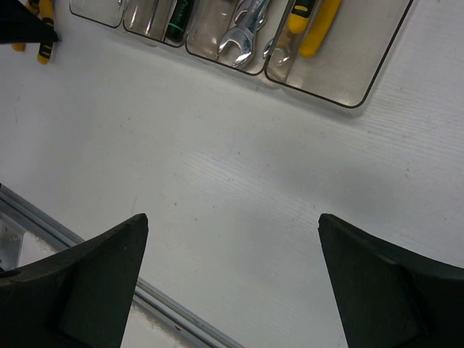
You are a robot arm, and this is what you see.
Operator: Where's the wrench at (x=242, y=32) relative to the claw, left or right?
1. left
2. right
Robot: 2
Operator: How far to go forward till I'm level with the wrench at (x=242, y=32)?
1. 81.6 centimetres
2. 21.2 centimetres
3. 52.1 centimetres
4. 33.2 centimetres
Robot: 2
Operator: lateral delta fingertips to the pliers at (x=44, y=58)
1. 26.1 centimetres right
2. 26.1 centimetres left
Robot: 2
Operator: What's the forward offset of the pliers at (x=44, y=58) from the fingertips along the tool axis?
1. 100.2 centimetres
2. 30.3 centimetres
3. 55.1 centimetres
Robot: 2
